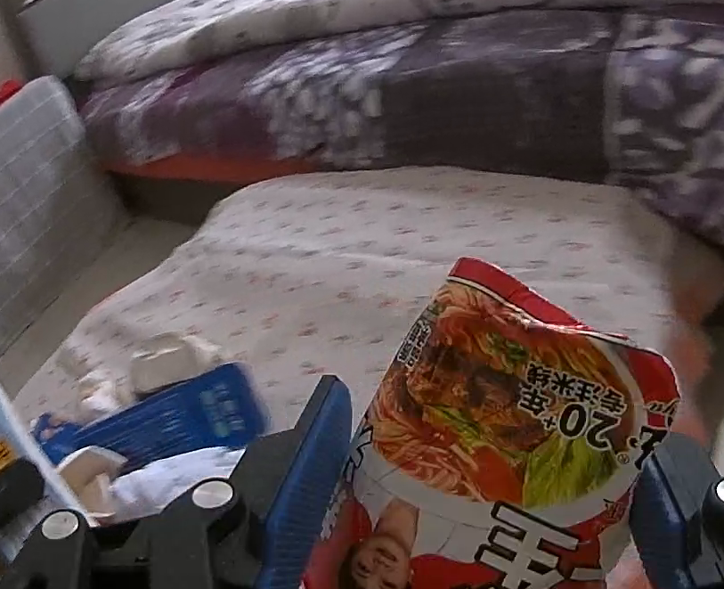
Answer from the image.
Input: Would you say the cup at pixel (495, 518) sits under 2 inches away from the camera?
Output: no
Input: does the point at (124, 20) sit closer to the lens than the point at (511, 342) does
Output: no
Input: How much farther off is the point at (565, 175) than the point at (194, 365)? I need it in inches. Reply in plain English.
Output: From the viewpoint, the point at (565, 175) is farther than the point at (194, 365) by approximately 4.9 inches.
Input: How far from the camera would you say the point at (526, 570) is? I need it in inches. Reply in plain English.
Output: Measured from the camera, the point at (526, 570) is 3.4 inches away.
